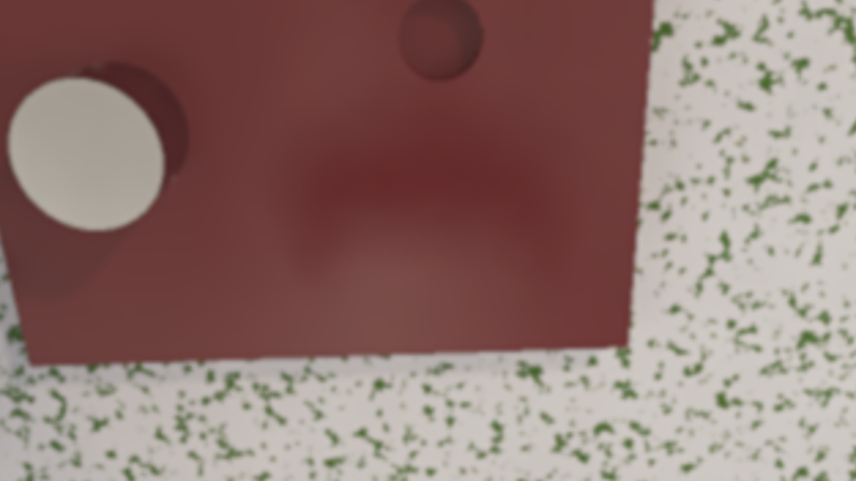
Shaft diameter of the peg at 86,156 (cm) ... 3.0 centimeters
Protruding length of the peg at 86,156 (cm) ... 2.3 centimeters
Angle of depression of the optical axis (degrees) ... 71°
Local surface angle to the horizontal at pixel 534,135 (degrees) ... 0°
